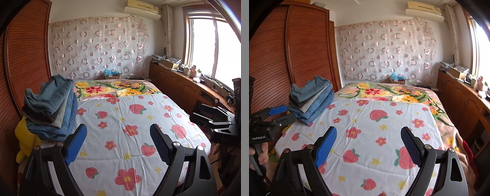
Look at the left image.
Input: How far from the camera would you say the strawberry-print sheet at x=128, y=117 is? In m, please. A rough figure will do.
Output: 0.4 metres
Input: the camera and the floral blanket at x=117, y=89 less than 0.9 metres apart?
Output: nope
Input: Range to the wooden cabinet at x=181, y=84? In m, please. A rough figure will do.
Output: 1.3 metres
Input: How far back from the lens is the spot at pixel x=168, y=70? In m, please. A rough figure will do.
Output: 1.6 metres
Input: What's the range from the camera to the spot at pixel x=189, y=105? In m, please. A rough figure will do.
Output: 1.2 metres
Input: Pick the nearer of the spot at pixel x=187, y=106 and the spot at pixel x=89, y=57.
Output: the spot at pixel x=187, y=106
